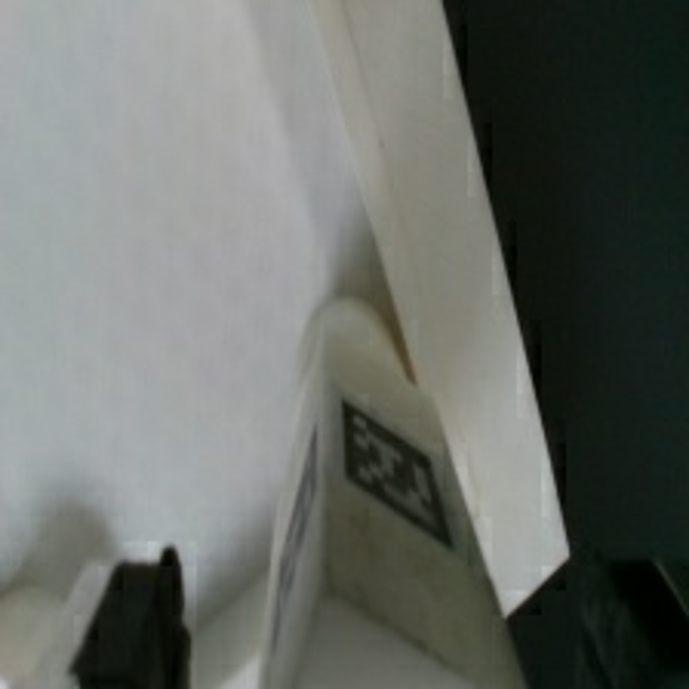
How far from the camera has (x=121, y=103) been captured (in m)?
0.137

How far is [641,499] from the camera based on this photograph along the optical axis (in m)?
0.168

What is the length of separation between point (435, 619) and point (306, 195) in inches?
3.56

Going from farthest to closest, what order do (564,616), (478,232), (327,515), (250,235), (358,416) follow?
(564,616), (250,235), (478,232), (358,416), (327,515)

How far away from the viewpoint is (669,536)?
0.171 m

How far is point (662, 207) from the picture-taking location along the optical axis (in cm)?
15.3

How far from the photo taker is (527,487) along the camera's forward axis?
0.441ft

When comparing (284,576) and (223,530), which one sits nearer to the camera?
(284,576)

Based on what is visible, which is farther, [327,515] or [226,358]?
[226,358]

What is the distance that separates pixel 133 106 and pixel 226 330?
4.4cm

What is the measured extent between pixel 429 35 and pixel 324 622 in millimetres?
82

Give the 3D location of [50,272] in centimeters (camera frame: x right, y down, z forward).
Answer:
(-8.7, -1.1, 14.2)

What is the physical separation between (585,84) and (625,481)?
0.252 feet

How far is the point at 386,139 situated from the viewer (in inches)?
4.61

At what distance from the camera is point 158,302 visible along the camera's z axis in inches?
5.73

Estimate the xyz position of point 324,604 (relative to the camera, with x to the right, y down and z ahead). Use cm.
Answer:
(-0.3, 1.9, 6.3)

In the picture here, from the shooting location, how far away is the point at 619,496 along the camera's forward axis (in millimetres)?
167

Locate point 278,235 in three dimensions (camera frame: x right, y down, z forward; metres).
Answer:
(-0.021, -0.017, 0.145)

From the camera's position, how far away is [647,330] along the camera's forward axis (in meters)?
0.159

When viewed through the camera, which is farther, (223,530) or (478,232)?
(223,530)

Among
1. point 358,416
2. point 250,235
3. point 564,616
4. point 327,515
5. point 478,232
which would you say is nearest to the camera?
point 327,515

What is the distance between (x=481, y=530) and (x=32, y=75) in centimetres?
14.3

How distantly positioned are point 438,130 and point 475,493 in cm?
5.6
